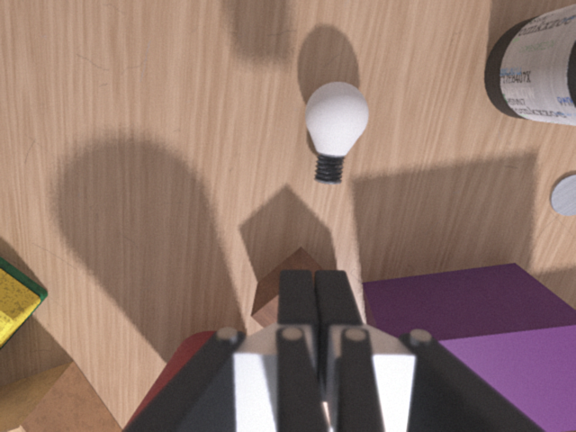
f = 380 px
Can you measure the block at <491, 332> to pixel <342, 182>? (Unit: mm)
96 mm
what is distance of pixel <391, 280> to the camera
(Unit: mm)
212 mm
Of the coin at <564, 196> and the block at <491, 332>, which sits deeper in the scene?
The coin
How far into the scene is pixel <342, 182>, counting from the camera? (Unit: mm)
197 mm
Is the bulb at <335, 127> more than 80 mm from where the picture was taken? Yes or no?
Yes
